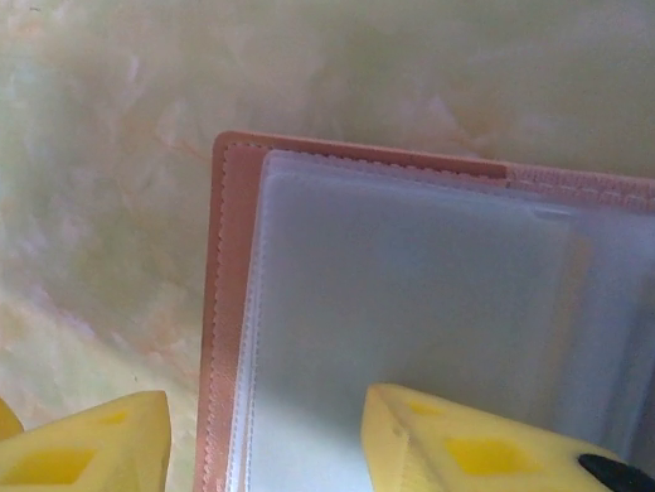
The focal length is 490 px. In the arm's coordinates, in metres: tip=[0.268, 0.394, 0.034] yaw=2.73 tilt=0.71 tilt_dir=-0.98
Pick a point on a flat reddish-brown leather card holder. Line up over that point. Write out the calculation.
Flat reddish-brown leather card holder: at (228, 318)
Spot straight below the gripper: (312, 380)
Offset right in the image ≈ -0.023 m
Offset up in the image ≈ 0.011 m
Image right, in the arm's axes = (cos(yaw), sin(yaw)) = (cos(2.73), sin(2.73)) = (-0.916, 0.400)
Image up, in the arm's axes = (-sin(yaw), cos(yaw)) = (-0.400, -0.916)
Move = offset right × image right + offset up × image up = -0.023 × (-0.916, 0.400) + 0.011 × (-0.400, -0.916) = (0.017, -0.019) m
Goal = tip + move = (0.268, 0.394) + (0.017, -0.019) = (0.285, 0.375) m
Length of the move = √(0.017² + (-0.019)²) = 0.025 m
Already lined up (within 0.02 m)? 0.025 ≥ 0.02, so no
